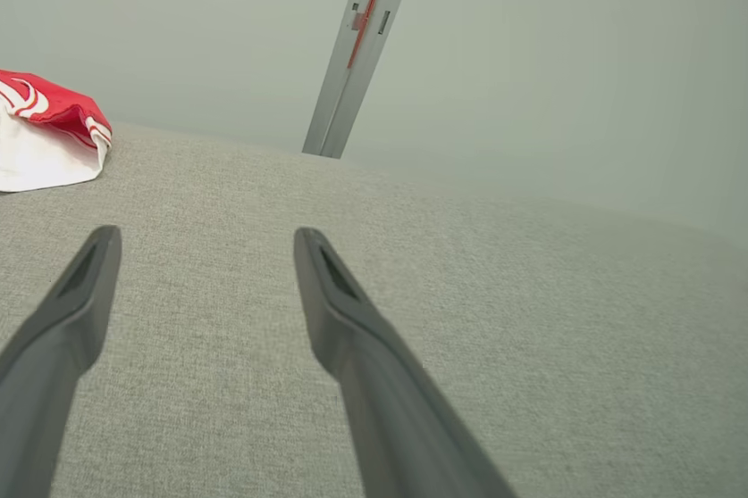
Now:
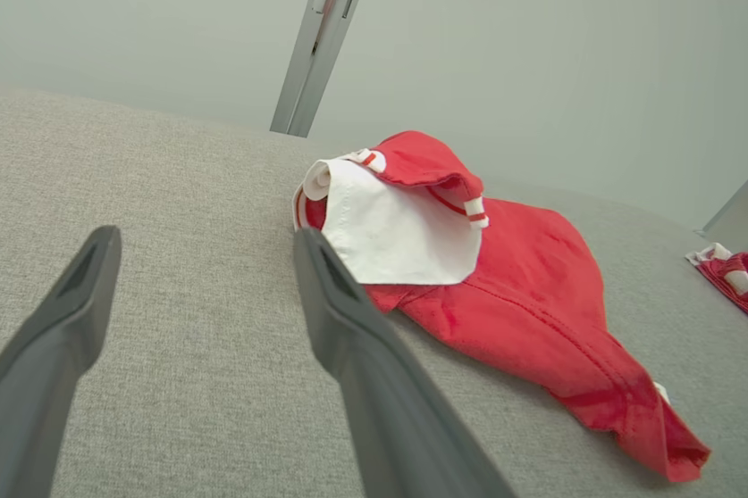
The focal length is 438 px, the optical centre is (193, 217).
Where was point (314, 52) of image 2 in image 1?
[348, 70]
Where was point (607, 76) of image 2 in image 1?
[663, 88]
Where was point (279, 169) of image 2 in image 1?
[316, 196]
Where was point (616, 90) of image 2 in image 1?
[673, 103]
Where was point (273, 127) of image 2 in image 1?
[305, 149]
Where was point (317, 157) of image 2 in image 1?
[356, 182]
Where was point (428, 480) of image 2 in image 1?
on the gripper
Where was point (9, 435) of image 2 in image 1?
on the gripper
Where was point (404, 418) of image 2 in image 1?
on the gripper
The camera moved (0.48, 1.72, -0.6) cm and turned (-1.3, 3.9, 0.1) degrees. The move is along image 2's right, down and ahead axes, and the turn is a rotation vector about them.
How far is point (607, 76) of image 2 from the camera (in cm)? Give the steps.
In image 1: (663, 88)
Lens distortion: too large to triangulate
Depth by eye ≈ 74.1 cm
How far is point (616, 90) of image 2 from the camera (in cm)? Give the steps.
In image 1: (673, 103)
Lens distortion: too large to triangulate
Depth by eye ≈ 75.5 cm
